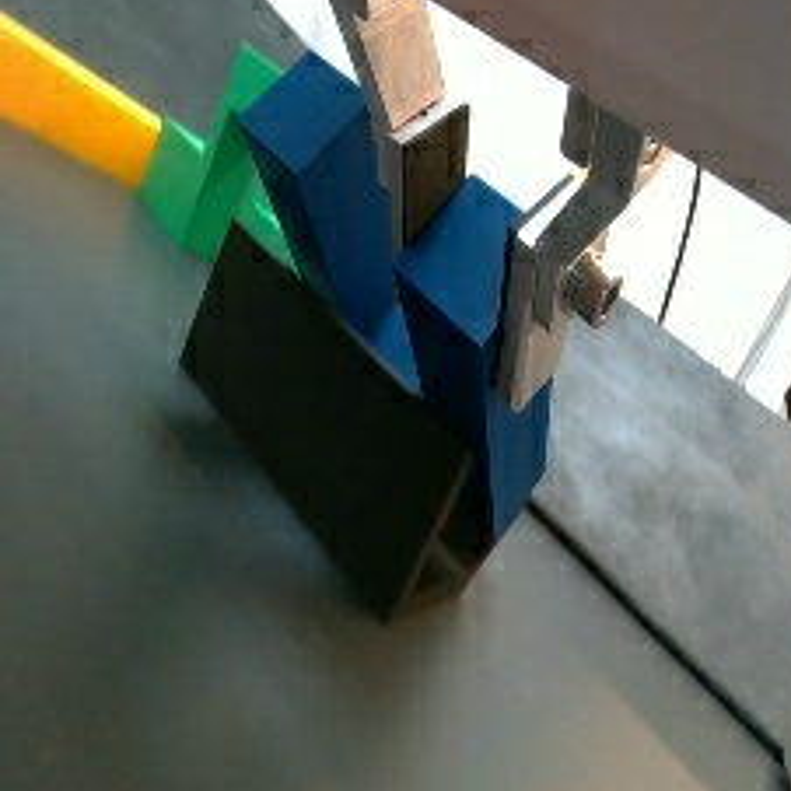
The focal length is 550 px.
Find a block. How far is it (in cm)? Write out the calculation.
Location: (372, 474)
Opposite edges: (268, 471), (391, 372)
Size in pixels = sqrt((391 - 268)^2 + (471 - 372)^2) = 158 px
Physical size: about 5.4 cm
Distance = focal length * physical size / size in pixels = 550 * 5.4 / 158 = 18.8 cm
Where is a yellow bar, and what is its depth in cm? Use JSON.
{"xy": [43, 92], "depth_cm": 31.6}
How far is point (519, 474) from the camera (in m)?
0.189
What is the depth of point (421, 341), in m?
0.148
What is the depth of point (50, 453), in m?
0.131
